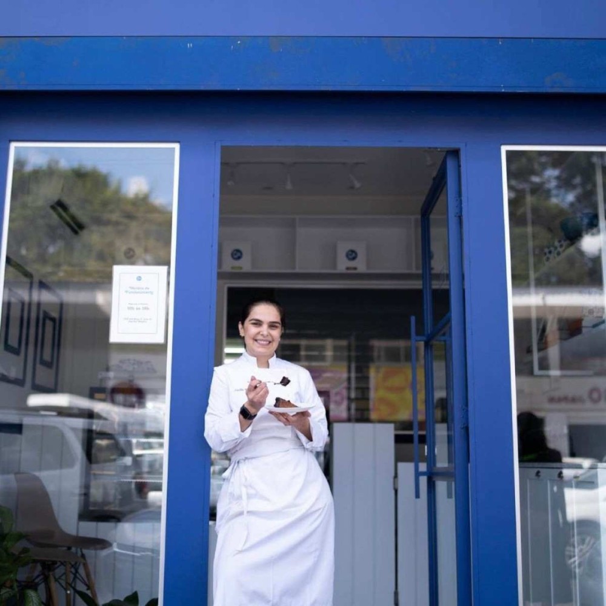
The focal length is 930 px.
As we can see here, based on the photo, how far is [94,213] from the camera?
4.85 m

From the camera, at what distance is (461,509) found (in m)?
3.38

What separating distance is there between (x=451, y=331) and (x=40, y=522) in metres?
2.43

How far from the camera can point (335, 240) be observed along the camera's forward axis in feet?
22.4

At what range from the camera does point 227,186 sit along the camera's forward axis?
252 inches

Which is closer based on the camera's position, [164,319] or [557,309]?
[164,319]

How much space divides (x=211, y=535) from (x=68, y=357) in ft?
6.80

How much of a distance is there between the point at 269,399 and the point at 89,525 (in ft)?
7.46

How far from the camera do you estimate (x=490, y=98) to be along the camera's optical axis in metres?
3.54

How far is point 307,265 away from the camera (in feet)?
22.3

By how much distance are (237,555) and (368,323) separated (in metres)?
4.46

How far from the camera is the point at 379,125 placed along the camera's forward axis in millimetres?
3561

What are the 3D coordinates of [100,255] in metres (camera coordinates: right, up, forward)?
(-1.13, 0.27, 5.18)

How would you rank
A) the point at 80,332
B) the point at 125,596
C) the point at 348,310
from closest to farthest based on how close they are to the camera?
the point at 125,596, the point at 80,332, the point at 348,310

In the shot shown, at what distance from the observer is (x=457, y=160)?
3621 mm

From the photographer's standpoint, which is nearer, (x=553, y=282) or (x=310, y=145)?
(x=310, y=145)

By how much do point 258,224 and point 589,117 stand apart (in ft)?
11.8

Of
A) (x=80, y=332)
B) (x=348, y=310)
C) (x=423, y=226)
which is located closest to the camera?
(x=423, y=226)

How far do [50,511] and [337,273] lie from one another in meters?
2.82

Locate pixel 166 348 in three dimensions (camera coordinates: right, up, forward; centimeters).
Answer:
(-52, -17, 349)

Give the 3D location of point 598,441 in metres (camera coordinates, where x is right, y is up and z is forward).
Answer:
(1.46, -0.69, 4.59)

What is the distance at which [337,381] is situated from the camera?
7.57m

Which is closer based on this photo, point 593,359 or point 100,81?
point 100,81
